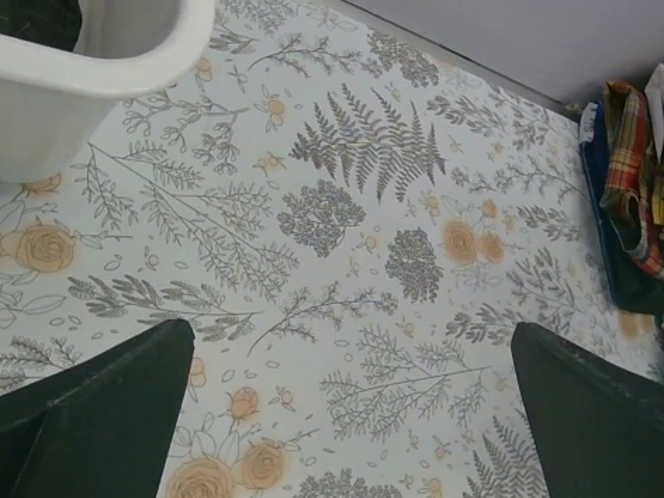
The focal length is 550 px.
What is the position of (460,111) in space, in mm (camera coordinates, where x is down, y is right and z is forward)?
(-129, 122, 520)

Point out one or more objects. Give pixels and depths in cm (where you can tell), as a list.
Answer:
- white bin [128, 23]
- plaid shirt [656, 192]: 55.9 cm

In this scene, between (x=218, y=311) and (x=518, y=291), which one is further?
(x=518, y=291)

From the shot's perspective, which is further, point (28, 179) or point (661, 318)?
point (661, 318)

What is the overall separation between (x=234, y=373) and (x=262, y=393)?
0.89 inches

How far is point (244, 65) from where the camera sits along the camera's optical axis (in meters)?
0.400

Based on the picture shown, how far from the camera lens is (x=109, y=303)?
0.311 meters

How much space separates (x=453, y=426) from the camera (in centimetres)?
42.2

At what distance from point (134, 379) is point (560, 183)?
0.560 meters

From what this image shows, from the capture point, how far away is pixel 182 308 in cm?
33.2

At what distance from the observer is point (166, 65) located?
17.7cm

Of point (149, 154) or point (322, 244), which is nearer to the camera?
point (149, 154)

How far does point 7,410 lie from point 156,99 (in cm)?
30.2

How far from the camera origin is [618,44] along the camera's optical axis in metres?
0.563

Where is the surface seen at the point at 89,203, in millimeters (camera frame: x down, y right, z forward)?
(-26, -138, 319)

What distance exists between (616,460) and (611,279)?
21.97 inches

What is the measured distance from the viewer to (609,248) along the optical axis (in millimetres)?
583

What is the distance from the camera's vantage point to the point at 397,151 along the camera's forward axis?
0.462 meters
